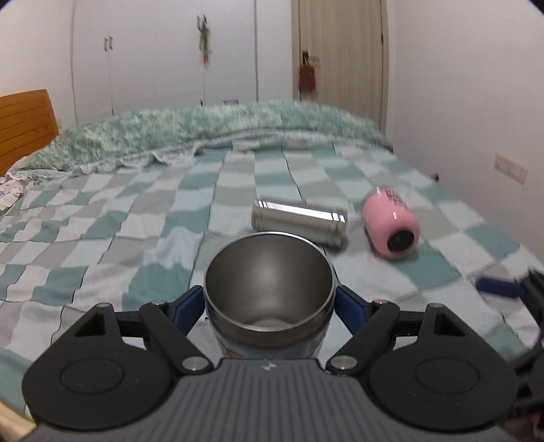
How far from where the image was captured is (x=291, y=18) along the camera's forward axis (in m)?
1.574

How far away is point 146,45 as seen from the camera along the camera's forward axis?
4.965 ft

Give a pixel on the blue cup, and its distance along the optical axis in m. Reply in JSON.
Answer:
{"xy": [269, 292], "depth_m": 0.169}

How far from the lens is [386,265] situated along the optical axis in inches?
13.69

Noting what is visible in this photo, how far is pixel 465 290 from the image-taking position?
277 millimetres

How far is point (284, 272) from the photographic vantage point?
0.543 ft

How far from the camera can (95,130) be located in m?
0.932

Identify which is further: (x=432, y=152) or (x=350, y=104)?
(x=350, y=104)

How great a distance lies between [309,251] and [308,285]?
0.022 m

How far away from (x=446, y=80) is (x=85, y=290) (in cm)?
213.1

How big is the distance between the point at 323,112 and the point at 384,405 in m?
1.176

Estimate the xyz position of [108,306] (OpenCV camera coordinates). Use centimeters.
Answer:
(-6.6, 3.2, 8.4)

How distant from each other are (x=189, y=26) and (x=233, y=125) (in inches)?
57.20

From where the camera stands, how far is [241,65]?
5.740 feet

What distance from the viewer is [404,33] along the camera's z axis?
1491 mm

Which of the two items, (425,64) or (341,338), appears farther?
(425,64)

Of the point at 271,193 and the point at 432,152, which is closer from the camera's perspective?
the point at 271,193

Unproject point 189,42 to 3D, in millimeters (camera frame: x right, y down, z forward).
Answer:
(-658, -1482, 1579)
